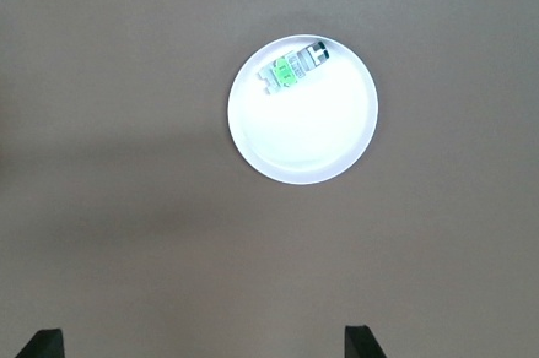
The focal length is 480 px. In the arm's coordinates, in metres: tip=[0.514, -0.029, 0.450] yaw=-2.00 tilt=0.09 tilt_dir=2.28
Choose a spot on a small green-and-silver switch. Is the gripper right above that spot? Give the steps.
Small green-and-silver switch: pixel (294, 68)
Where the gripper would land: (237, 142)
Offset right in the picture ≈ 0.069 m
Offset up in the picture ≈ 0.090 m
Picture right, in the arm's axes = (cos(yaw), sin(yaw)) = (cos(-2.00), sin(-2.00)) = (-0.416, -0.909)
Picture up, in the arm's axes = (-sin(yaw), cos(yaw)) = (0.909, -0.416)
Move = offset right × picture right + offset up × picture up = 0.069 × (-0.416, -0.909) + 0.090 × (0.909, -0.416) = (0.053, -0.100) m
New position = tip + move = (0.514, -0.029) + (0.053, -0.100) = (0.567, -0.129) m
Distance to move = √(0.053² + (-0.100)²) = 0.113 m
Lined up (within 0.02 m)? 0.113 ≥ 0.02, so no
